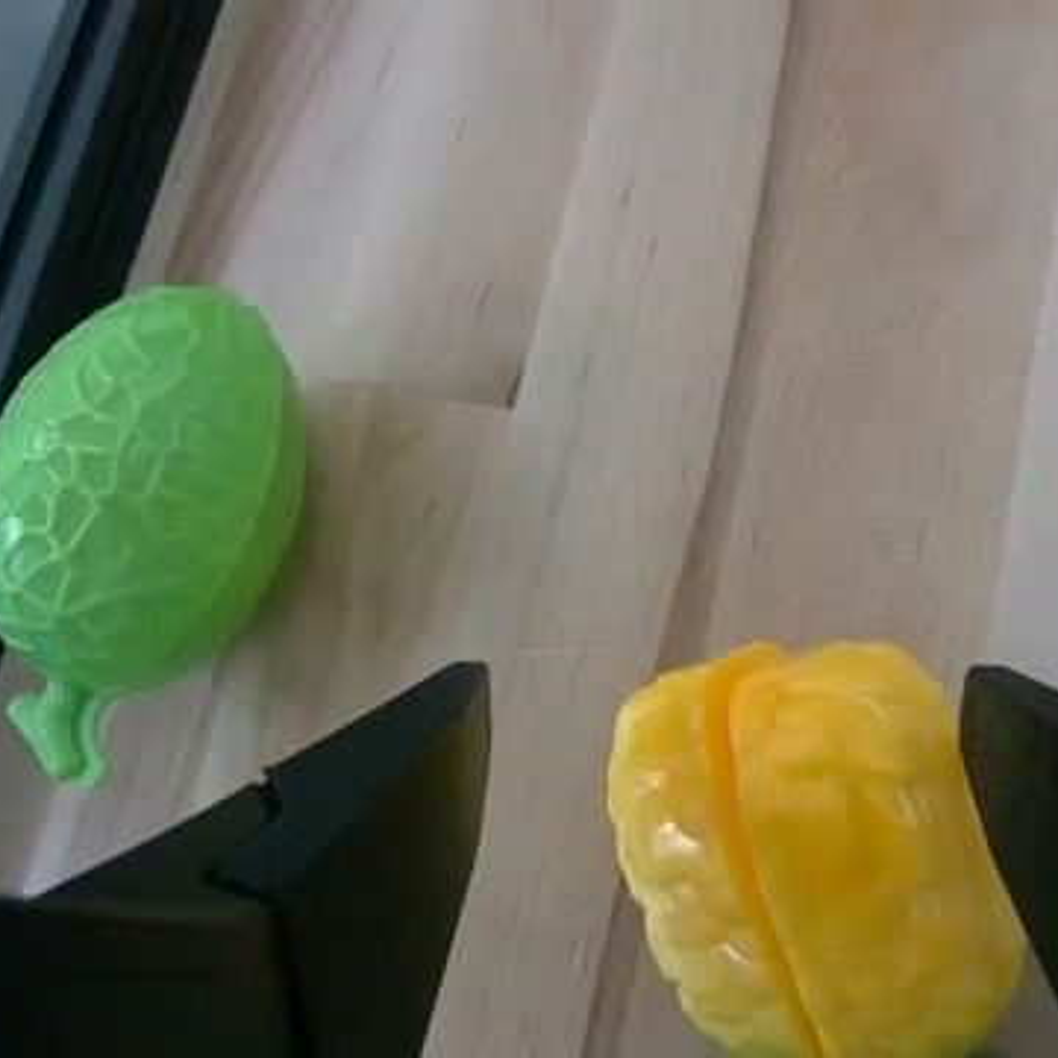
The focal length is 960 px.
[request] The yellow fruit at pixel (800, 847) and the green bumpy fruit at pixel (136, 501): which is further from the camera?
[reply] green bumpy fruit
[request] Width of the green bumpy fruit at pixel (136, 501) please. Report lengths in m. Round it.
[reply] 0.06
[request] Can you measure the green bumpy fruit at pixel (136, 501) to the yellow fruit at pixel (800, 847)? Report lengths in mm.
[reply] 107
